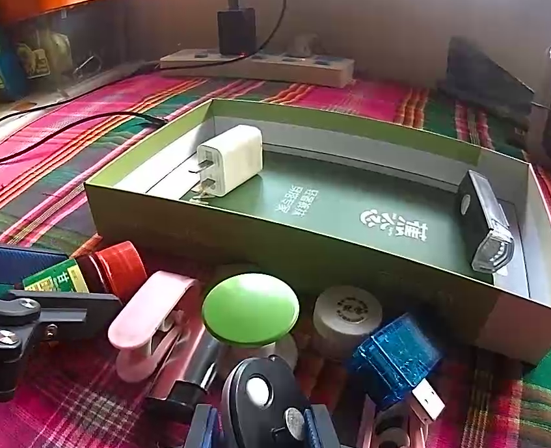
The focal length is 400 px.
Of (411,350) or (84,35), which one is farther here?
(84,35)

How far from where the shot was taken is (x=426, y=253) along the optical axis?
0.680 ft

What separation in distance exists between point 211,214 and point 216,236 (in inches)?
0.45

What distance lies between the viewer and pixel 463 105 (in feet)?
1.549

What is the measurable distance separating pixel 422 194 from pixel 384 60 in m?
0.356

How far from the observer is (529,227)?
215mm

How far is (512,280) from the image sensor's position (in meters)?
0.194

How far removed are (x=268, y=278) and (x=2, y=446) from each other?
0.126 metres

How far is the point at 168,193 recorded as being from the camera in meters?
0.251

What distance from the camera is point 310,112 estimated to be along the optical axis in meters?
0.285

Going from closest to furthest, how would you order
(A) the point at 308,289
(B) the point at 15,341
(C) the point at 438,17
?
(B) the point at 15,341 < (A) the point at 308,289 < (C) the point at 438,17

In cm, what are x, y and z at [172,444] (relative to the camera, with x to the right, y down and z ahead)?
(-3.6, 7.5, 12.0)

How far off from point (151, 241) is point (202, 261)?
0.031 meters

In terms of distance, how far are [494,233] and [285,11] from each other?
496 mm

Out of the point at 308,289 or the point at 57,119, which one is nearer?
the point at 308,289

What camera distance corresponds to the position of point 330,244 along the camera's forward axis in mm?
159

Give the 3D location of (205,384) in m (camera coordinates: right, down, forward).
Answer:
(-0.025, 0.056, 0.131)

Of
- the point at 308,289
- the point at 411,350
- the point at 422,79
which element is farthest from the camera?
the point at 422,79

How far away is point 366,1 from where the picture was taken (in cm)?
49.5

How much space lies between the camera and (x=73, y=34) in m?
0.534

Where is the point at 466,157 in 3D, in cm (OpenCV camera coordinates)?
(13.1, -5.2, 25.5)

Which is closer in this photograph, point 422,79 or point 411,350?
point 411,350

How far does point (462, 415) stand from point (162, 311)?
12.4cm
